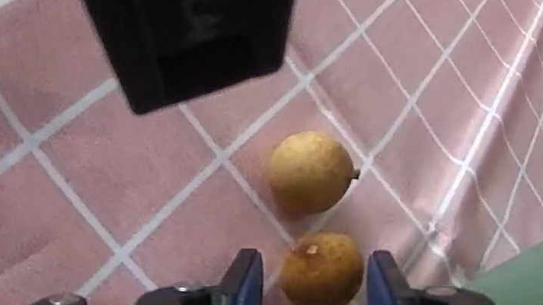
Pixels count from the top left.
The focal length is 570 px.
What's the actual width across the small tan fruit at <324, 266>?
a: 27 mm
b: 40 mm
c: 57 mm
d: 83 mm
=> a
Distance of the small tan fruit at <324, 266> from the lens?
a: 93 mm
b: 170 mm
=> b
